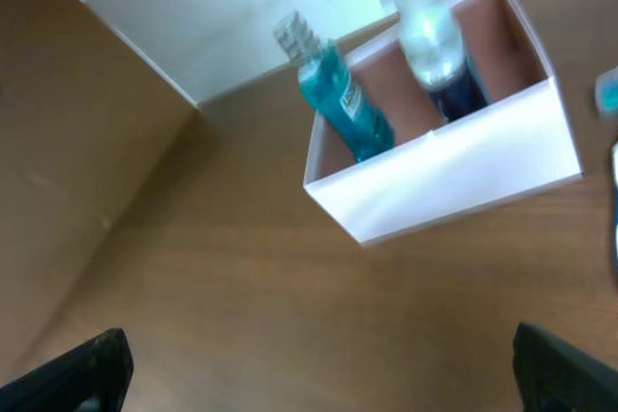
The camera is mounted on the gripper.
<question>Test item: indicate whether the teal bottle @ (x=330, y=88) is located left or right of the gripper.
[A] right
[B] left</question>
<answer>A</answer>
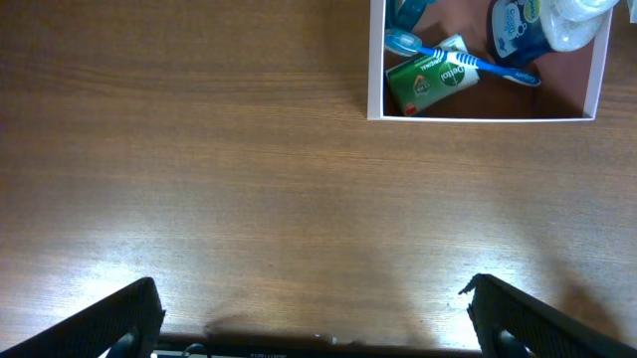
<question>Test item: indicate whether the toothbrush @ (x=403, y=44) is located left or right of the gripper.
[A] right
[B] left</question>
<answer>A</answer>
